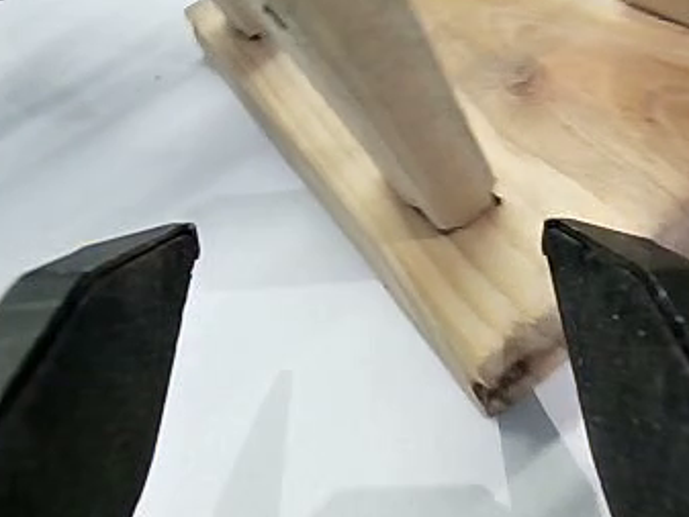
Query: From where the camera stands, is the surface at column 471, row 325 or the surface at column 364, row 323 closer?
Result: The surface at column 471, row 325
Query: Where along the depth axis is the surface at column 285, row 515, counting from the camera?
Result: 14.9 centimetres
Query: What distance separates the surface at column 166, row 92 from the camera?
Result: 29.4 centimetres
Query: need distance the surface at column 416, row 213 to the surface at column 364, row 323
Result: 3.4 centimetres
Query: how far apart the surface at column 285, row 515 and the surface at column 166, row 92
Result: 21.3 centimetres
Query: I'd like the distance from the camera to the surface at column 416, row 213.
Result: 16.2 centimetres
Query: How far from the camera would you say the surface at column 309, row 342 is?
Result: 17.5 centimetres
